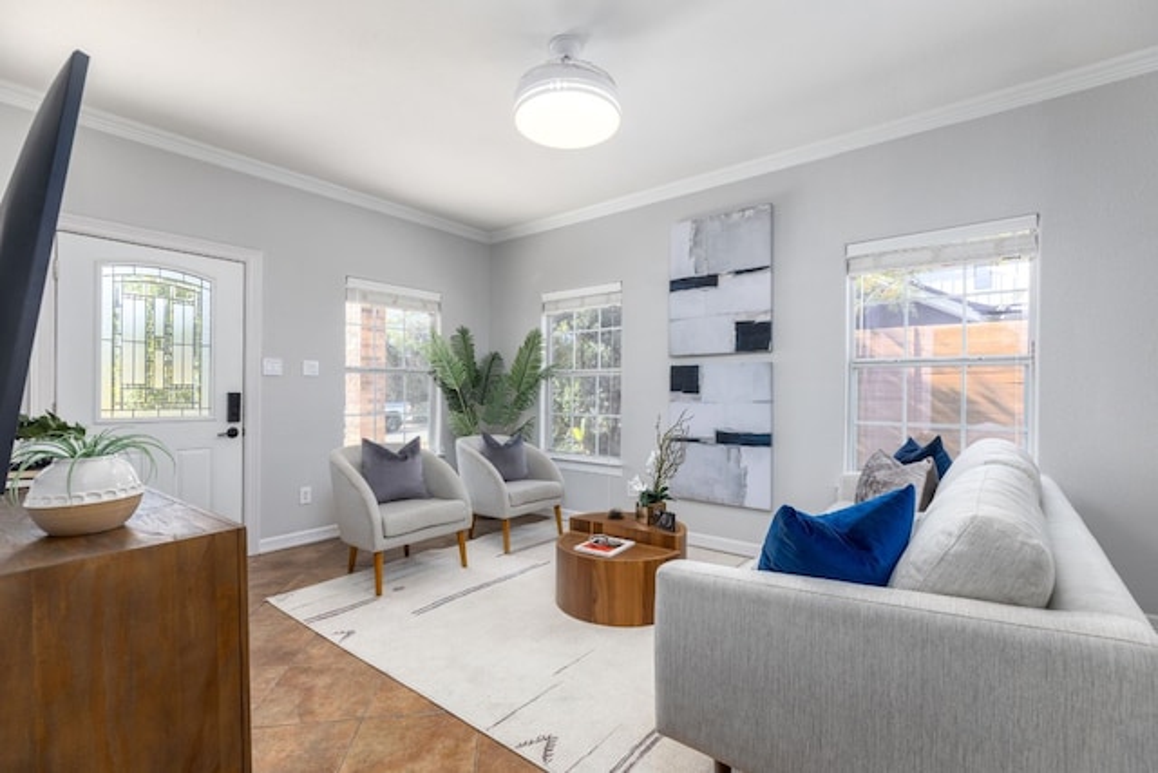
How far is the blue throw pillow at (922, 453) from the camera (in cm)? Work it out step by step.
Endpoints: (893, 457), (951, 457)
Real size ≈ 29.7 cm
Size in pixels = 951 - 893 = 58 px
Focal length ≈ 550 px
Depth = focal length * real size / size in pixels = 550 * 29.7 / 58 = 281.6 cm
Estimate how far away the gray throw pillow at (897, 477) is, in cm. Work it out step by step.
Endpoints: (858, 474), (937, 486)
Real size ≈ 36.7 cm
Size in pixels = sqrt((937 - 858)^2 + (486 - 474)^2) = 80 px
Depth = focal length * real size / size in pixels = 550 * 36.7 / 80 = 252.3 cm
